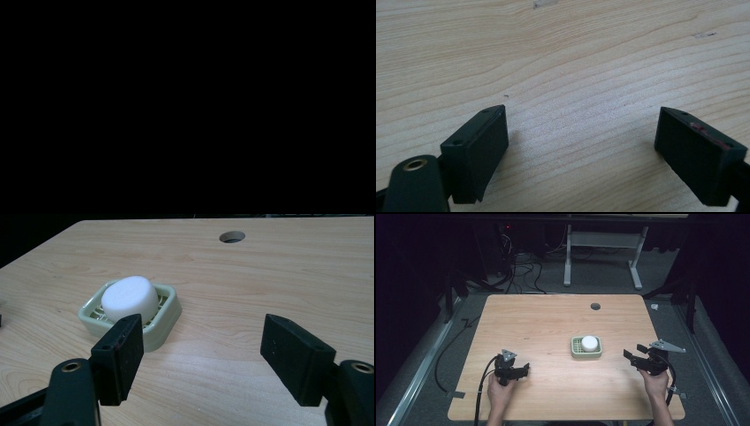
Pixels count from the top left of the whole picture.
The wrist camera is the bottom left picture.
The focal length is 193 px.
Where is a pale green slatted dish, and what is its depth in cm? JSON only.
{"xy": [170, 317], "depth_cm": 23.7}
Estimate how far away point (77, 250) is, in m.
0.48
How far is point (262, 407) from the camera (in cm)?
16.7
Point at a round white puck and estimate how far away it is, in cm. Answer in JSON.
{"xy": [130, 297], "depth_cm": 22.0}
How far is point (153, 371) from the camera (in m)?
0.21
